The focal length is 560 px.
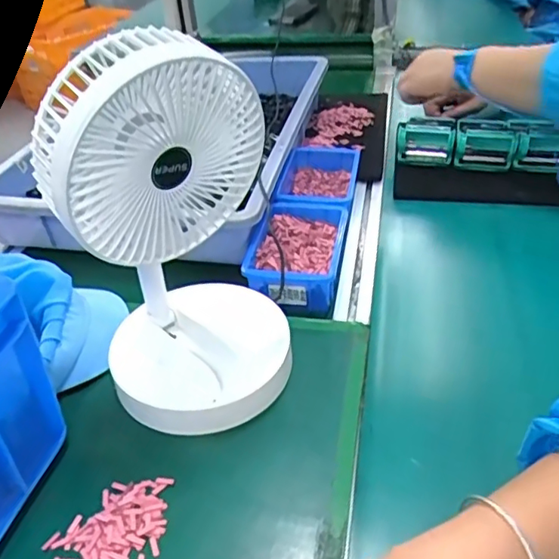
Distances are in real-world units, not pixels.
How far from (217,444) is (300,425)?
6.7 centimetres

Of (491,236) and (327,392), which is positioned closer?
(327,392)

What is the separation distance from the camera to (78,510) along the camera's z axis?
409 mm

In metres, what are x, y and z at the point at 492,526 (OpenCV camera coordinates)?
(0.118, 0.137, 0.311)

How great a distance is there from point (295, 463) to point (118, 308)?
24.7 centimetres

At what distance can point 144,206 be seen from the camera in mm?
394

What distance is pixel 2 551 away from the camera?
386 mm

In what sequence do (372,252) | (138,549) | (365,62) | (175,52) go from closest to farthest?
(175,52) < (138,549) < (372,252) < (365,62)

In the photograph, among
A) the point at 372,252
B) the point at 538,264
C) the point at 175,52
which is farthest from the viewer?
the point at 538,264

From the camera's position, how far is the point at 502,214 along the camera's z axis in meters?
0.749

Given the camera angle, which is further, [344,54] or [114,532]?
[344,54]

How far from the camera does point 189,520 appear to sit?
39.6cm

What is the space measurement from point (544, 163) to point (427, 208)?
182mm

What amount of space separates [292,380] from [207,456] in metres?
0.096

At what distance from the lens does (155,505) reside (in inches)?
15.80

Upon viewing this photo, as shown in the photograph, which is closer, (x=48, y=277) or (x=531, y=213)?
(x=48, y=277)

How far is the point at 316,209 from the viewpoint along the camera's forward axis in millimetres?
665

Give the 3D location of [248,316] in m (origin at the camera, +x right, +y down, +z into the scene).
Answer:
(-0.029, 0.034, 0.517)

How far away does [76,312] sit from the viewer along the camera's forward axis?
52.2cm

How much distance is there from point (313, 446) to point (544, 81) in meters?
0.492

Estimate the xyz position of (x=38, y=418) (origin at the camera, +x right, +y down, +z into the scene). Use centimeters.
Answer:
(-18.1, 10.5, 42.4)

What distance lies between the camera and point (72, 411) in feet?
1.545

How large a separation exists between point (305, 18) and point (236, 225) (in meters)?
0.818
